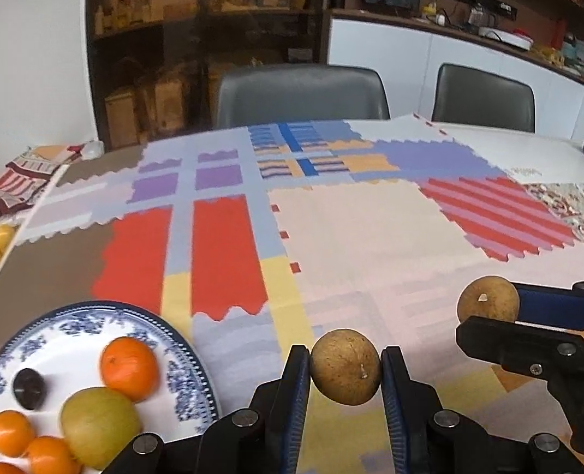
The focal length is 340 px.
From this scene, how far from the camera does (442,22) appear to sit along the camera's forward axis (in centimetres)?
118.1

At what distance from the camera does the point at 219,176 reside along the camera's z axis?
0.428 meters

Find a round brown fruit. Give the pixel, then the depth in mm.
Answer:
(345, 373), 105 mm

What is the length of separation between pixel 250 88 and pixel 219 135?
0.133m

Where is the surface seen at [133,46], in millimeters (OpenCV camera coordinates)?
(-596, -695, 979)

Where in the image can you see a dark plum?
[28,389]

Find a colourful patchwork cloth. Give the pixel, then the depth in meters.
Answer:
(360,228), 0.330 meters

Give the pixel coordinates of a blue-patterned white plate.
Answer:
(54, 342)

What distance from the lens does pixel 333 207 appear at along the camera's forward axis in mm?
363

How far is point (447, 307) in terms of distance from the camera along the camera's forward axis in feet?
0.792

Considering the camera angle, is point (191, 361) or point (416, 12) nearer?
point (191, 361)

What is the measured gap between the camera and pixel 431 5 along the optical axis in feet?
4.071

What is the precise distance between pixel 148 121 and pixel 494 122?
1.208 m

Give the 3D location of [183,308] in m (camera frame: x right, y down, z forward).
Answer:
(-0.086, 0.053, 0.247)

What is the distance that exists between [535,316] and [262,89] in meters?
0.625

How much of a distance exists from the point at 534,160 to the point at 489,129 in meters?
0.179

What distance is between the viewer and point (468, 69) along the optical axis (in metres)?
0.789

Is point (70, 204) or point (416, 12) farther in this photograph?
point (416, 12)

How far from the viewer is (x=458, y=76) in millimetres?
794

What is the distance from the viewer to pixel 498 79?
0.790m

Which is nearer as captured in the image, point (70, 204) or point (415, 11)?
point (70, 204)
